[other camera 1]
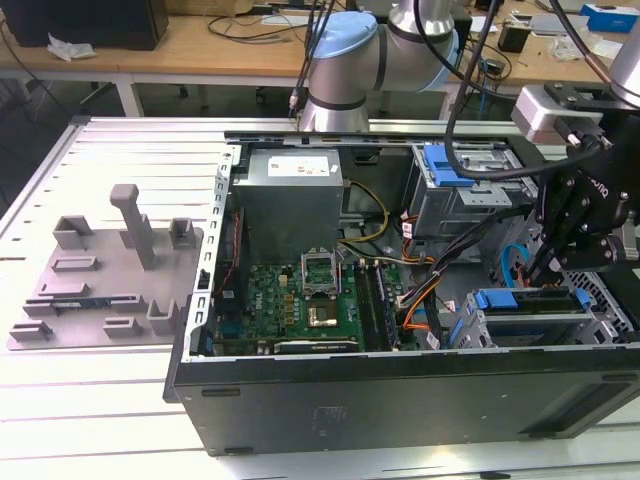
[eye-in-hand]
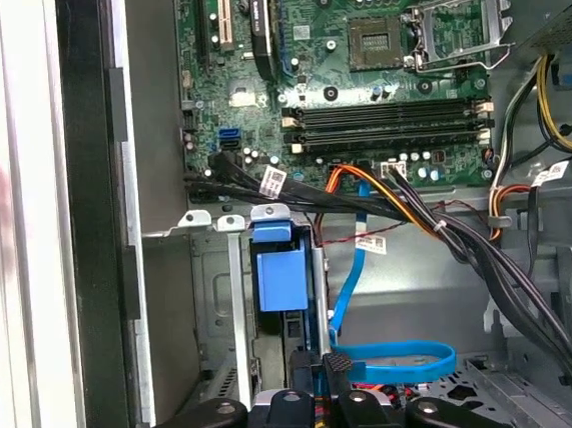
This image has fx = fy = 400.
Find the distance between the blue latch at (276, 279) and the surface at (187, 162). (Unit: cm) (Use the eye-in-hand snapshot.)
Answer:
Around 17.6 cm
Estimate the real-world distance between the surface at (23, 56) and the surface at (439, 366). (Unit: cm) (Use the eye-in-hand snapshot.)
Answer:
Around 40.4 cm
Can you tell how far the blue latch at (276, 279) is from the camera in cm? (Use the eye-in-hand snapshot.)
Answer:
Around 17.8 cm
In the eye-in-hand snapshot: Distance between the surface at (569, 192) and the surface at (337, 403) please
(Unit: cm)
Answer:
Around 19.0 cm
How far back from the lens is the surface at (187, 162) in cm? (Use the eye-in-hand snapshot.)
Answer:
Around 32.0 cm
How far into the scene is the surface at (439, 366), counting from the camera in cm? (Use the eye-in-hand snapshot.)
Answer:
Around 17.1 cm
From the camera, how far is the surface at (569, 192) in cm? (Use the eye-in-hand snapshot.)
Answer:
Around 21.9 cm
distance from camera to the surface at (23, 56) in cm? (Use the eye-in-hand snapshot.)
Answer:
Around 35.1 cm
